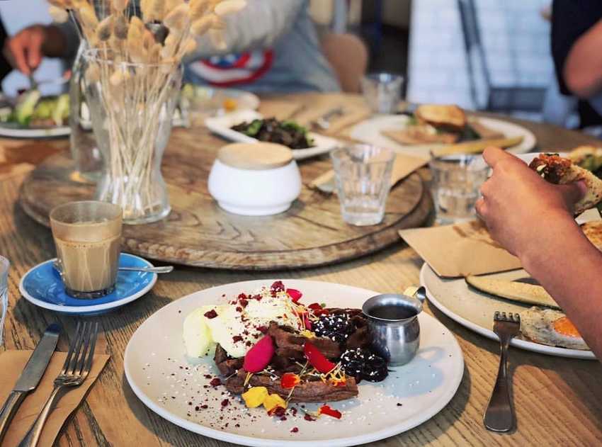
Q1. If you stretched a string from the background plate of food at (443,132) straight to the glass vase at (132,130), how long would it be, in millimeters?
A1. My estimate is 559 mm.

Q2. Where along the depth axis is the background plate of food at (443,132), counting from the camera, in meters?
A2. Looks like 1.652 m.

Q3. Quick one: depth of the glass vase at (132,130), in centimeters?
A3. I'd say 126.8 cm.

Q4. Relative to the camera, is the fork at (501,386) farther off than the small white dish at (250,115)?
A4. no

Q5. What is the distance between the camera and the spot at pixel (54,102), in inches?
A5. Maybe 66.7 in.

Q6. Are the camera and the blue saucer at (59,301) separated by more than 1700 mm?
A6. no

